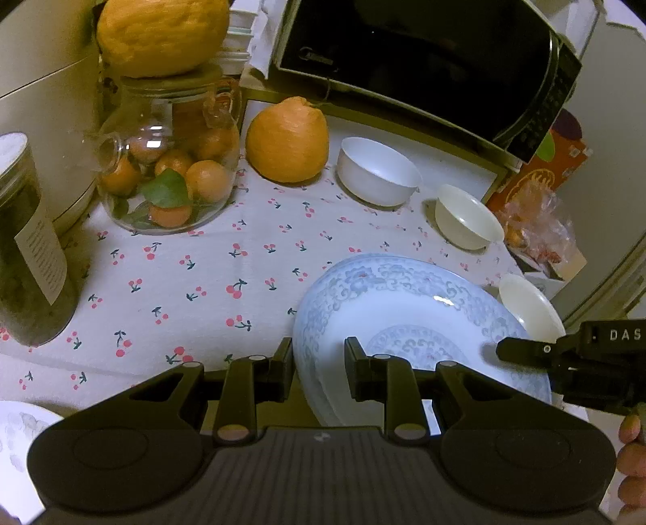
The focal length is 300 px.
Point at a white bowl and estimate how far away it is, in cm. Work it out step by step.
Location: (386, 186)
Edges: (338, 154), (413, 192)
Size in the image = sqrt((413 - 338)^2 + (192 - 154)^2) = 84 px
True size ≈ 9.8 cm
Distance = focal length * true size / size in the image = 300 * 9.8 / 84 = 35.0 cm
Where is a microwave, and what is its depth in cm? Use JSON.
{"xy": [487, 68], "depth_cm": 27.9}
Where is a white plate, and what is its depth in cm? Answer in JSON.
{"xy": [409, 309], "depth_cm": 21.0}
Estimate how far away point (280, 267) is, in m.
0.246
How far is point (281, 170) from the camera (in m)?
0.307
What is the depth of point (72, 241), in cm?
18.9
